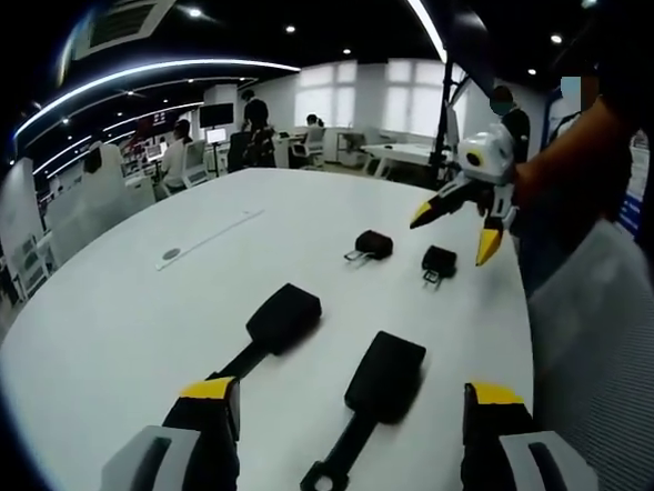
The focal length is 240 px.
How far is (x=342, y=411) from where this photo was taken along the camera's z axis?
0.160m

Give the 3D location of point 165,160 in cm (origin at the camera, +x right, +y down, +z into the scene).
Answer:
(-179.4, -98.7, 204.7)

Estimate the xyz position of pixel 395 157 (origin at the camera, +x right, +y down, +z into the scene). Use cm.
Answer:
(54.5, -73.7, 178.2)

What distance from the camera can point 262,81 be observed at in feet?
14.418

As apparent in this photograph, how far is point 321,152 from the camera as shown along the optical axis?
374.2cm

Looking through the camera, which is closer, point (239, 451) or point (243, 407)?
point (239, 451)

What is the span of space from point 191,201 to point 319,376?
755mm

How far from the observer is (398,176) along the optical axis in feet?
7.152

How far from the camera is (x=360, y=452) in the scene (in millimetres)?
126

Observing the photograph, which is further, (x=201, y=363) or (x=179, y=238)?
(x=179, y=238)

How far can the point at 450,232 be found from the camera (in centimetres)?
44.6

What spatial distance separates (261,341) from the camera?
210 millimetres

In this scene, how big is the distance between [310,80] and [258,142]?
238.3 centimetres

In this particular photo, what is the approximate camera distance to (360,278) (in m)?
0.321

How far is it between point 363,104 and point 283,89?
1941mm

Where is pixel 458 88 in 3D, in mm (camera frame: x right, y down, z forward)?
(838, -1112, 1159)

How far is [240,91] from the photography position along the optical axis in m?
4.821

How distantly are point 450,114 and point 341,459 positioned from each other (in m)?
1.011

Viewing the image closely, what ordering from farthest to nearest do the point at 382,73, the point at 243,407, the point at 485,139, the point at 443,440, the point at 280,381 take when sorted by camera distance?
the point at 382,73 → the point at 485,139 → the point at 280,381 → the point at 243,407 → the point at 443,440

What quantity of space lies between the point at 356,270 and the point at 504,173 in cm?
25.3

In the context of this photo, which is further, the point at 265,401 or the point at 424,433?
the point at 265,401

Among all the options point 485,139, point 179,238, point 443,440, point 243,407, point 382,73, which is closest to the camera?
point 443,440

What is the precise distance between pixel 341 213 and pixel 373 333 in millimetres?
336
